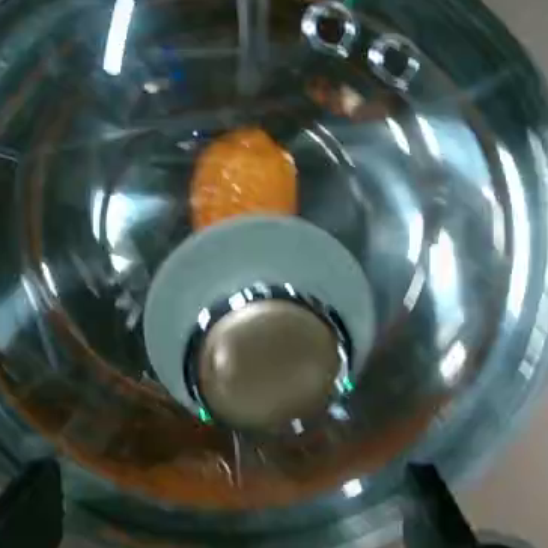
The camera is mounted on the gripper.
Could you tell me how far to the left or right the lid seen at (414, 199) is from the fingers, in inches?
I'd say 2.8 in to the right.

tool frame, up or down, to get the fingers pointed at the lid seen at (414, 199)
Move up.

